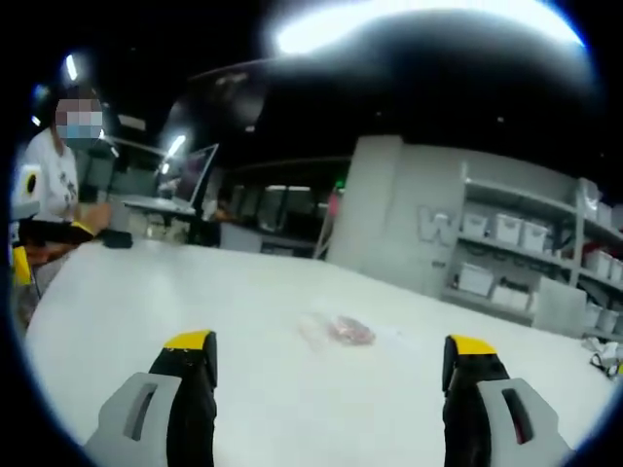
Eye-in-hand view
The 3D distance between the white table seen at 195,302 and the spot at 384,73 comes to 250.1 centimeters.
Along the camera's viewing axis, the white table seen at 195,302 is 28.3 centimeters out.
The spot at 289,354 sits 23.6 centimeters from the camera.
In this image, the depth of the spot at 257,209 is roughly 416.7 centimeters.
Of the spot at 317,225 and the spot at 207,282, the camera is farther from the spot at 317,225.
